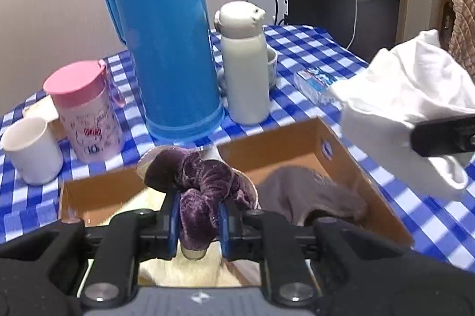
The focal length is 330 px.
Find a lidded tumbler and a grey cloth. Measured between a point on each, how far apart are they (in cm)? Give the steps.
Lidded tumbler: at (87, 110), depth ≈ 45.0 cm
Grey cloth: at (311, 195), depth ≈ 29.6 cm
Gap across the image ≈ 27.7 cm
Depth gap = 45.0 − 29.6 = 15.4 cm
Straight-line distance = √(gap across the image² + depth gap²) = √(27.7² + 15.4²) = 31.7 cm
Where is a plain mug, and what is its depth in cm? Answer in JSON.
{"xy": [31, 150], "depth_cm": 43.5}
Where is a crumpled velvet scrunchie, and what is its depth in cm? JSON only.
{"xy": [200, 190], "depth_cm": 14.8}
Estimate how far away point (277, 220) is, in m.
0.100
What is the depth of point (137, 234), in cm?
9.2
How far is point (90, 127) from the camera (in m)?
0.465
